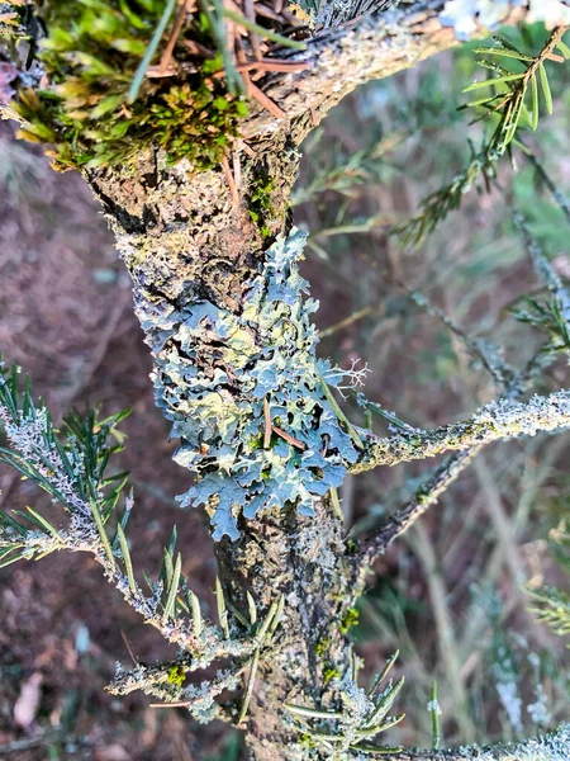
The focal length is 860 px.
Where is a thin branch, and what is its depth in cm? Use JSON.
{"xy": [436, 482], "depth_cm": 27.9}
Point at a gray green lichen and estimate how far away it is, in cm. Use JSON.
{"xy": [248, 390], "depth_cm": 23.9}
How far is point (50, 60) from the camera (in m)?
0.196
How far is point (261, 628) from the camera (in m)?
0.254
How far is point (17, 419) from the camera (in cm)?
24.7
